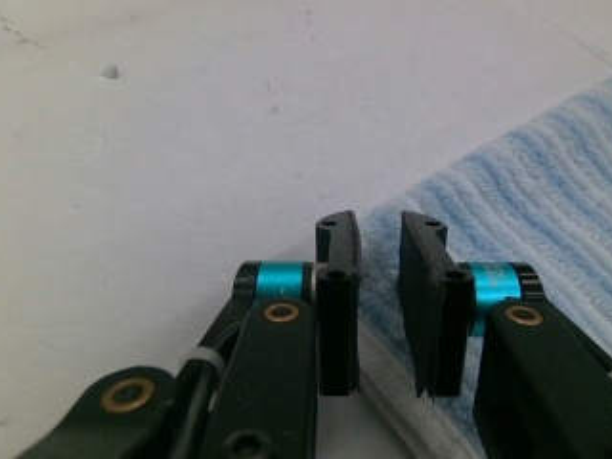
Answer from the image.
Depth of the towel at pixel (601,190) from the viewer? Around 13.0 cm.
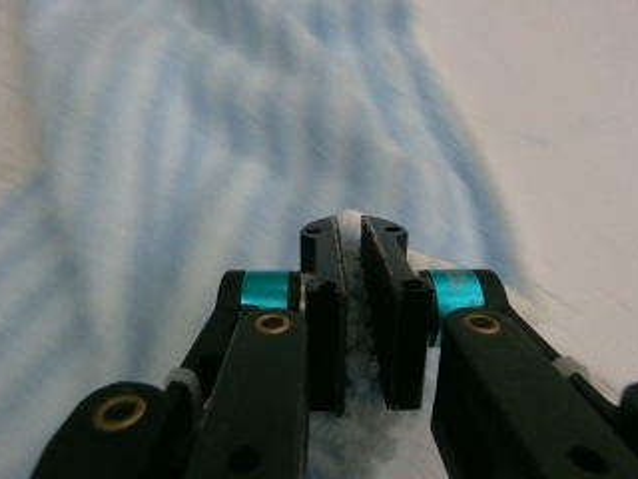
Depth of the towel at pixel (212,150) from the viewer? Around 18.0 cm.
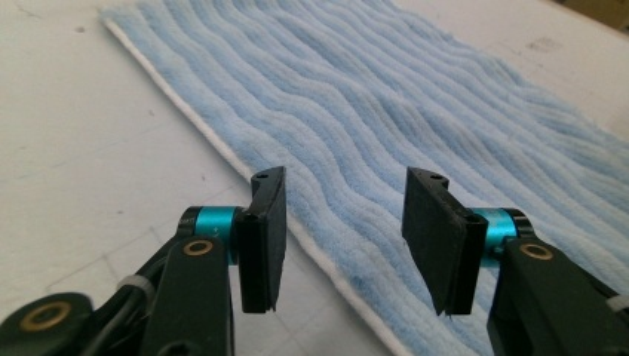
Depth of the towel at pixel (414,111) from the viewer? Around 22.2 cm.
